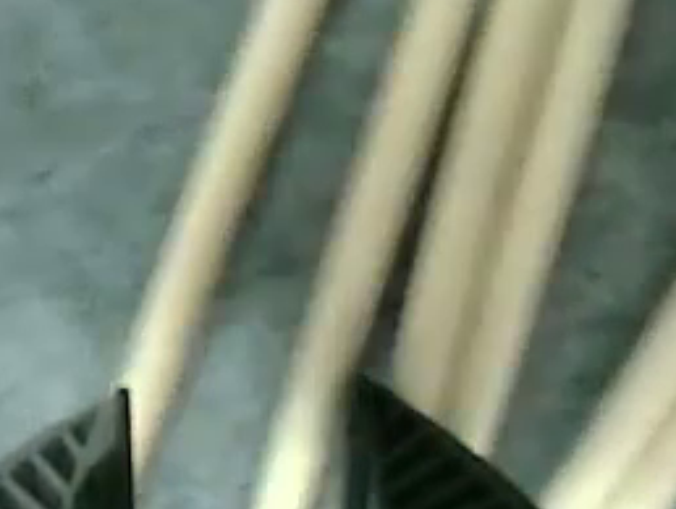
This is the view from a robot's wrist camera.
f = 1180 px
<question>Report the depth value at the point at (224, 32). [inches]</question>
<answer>It's roughly 5.0 inches from the lens.</answer>
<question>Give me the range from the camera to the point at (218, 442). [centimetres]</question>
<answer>Roughly 14.2 centimetres from the viewpoint.</answer>
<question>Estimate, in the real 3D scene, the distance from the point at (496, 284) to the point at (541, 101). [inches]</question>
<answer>Estimated: 0.8 inches.</answer>
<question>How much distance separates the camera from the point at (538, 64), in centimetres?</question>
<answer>I'd estimate 12.1 centimetres.</answer>
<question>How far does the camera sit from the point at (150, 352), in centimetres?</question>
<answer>Approximately 14.0 centimetres.</answer>
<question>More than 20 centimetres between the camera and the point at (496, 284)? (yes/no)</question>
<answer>No</answer>
